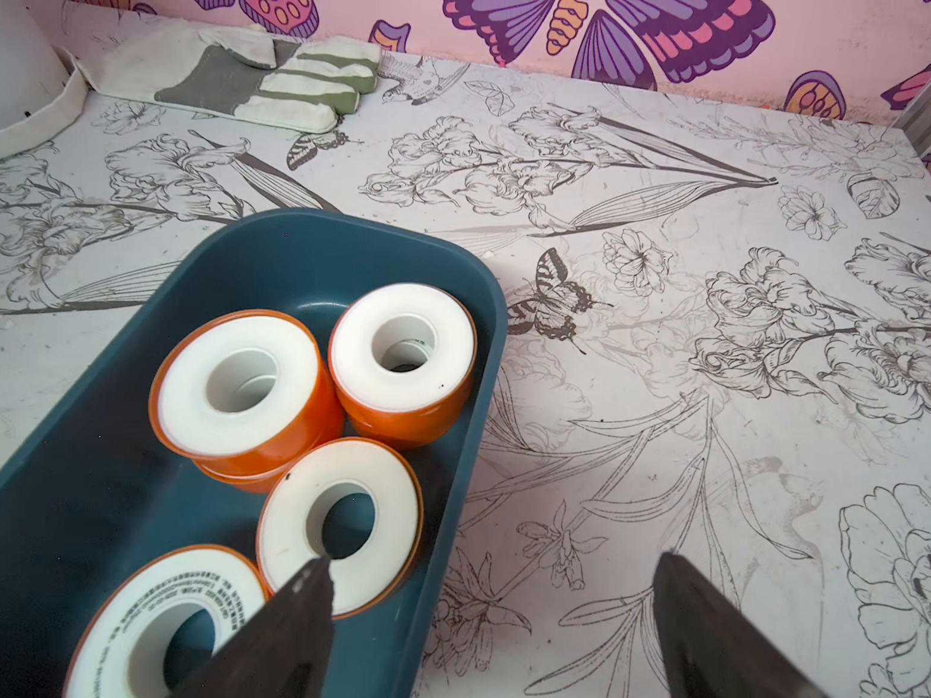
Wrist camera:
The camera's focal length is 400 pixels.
<question>You're trying to reach the box seen at (x=86, y=498). Move left or right?</question>
<answer>Left</answer>
<question>For this image, determine the depth of the box seen at (x=86, y=498).</question>
<answer>17.4 cm</answer>
